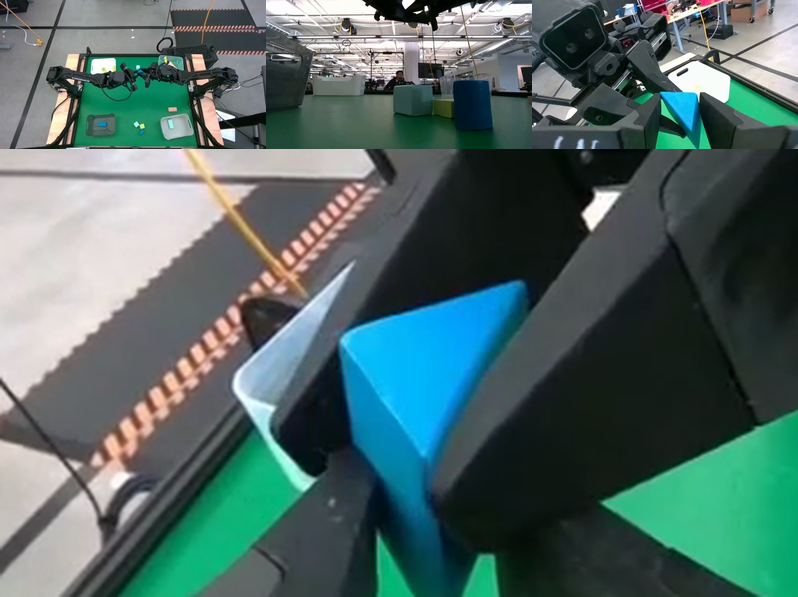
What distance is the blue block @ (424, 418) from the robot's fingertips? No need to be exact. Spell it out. One inch
